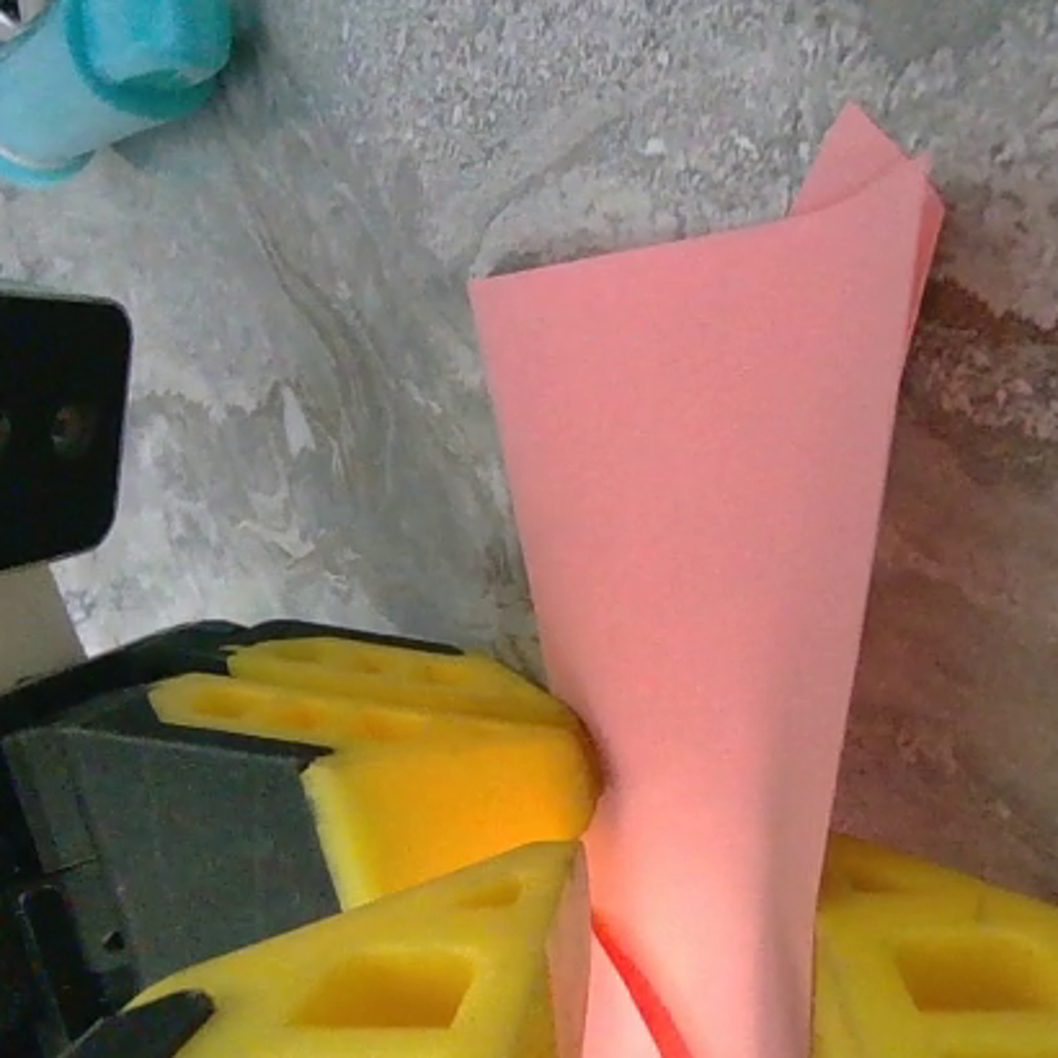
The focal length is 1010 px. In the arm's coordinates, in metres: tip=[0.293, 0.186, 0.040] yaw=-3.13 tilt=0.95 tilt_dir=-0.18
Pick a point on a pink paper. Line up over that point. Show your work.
Pink paper: at (690, 390)
Going straight down, the gripper lands at: (876, 790)
Error right in the picture ≈ -0.027 m
Error up in the picture ≈ 0.040 m
Picture right, in the arm's axes = (cos(yaw), sin(yaw)) = (cos(-3.13), sin(-3.13)) = (-1.000, -0.012)
Picture up, in the arm's axes = (-sin(yaw), cos(yaw)) = (0.012, -1.000)
Move = error right × picture right + error up × picture up = -0.027 × (-1.000, -0.012) + 0.040 × (0.012, -1.000) = (0.027, -0.040) m
New position = tip + move = (0.293, 0.186) + (0.027, -0.040) = (0.320, 0.146) m
Distance to move = √(0.027² + (-0.040)²) = 0.048 m
Lined up to begin with (within 0.02 m)? 0.048 ≥ 0.02, so no
